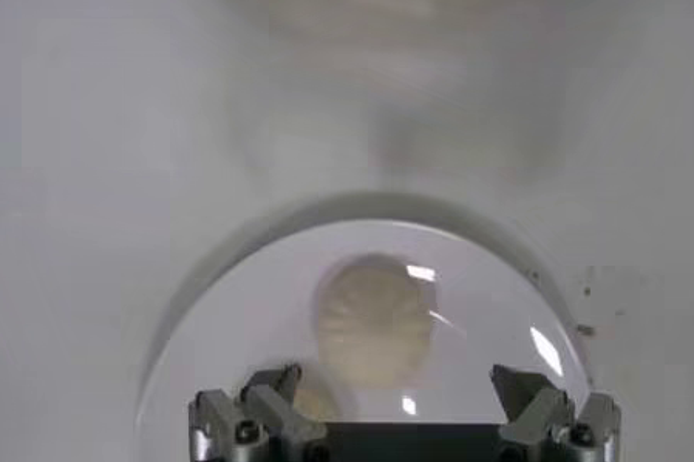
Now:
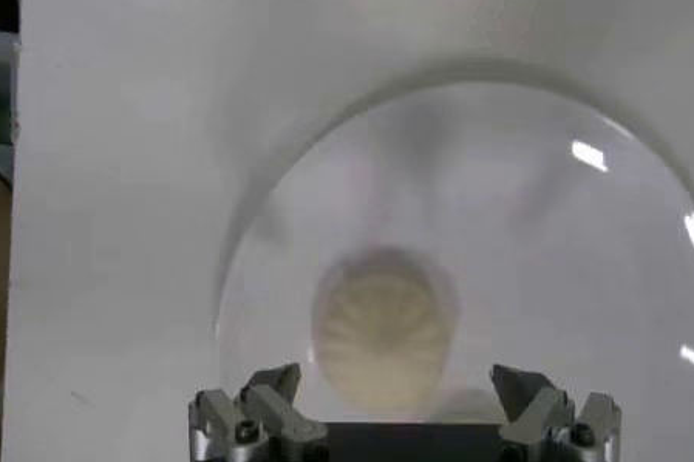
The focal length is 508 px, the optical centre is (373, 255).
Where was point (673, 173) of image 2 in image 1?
[540, 285]
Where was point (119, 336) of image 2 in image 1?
[45, 452]
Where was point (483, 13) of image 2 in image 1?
[370, 156]
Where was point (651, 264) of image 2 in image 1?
[529, 365]
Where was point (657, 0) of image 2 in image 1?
[517, 141]
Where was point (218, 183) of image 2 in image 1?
[140, 309]
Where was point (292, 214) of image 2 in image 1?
[203, 337]
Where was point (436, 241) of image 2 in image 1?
[335, 354]
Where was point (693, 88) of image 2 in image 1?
[553, 211]
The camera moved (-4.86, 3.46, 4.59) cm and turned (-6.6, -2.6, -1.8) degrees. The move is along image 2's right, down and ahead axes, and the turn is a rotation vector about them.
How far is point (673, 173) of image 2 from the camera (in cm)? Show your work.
Same point in image 1: (540, 285)
Lens distortion: small
Corrected for the turn = (540, 285) rotated by (6.6, 2.6, 1.8) degrees = (566, 232)
Parallax in x = 566 - 673 = -107 px
Pixels from centre = 566 - 373 = 193 px
Depth = (focal length * move right - pixels from centre * move ahead) / parallax = (508 * (-4.86) - 193 * 4.59) / (-107) = (-2468.88 - 885.87) / (-107) = -3354.75 / (-107) = 31.4 cm
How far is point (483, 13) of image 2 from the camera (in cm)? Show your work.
Same point in image 1: (370, 156)
Lens distortion: small
Corrected for the turn = (370, 156) rotated by (6.6, 2.6, 1.8) degrees = (397, 94)
Parallax in x = 397 - 483 = -86 px
Pixels from centre = 397 - 373 = 24 px
Depth = (focal length * move right - pixels from centre * move ahead) / parallax = (508 * (-4.86) - 24 * 4.59) / (-86) = (-2468.88 - 110.16) / (-86) = -2579.04 / (-86) = 30.0 cm
